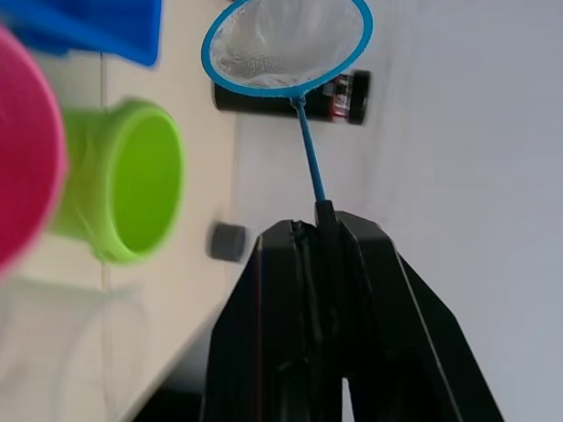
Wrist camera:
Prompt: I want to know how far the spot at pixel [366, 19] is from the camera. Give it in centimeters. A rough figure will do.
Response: 18 cm

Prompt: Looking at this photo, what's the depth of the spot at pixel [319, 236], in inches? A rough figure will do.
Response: 3 in

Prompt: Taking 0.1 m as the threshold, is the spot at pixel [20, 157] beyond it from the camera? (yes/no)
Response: Yes

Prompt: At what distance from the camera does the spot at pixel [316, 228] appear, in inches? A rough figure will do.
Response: 3 in

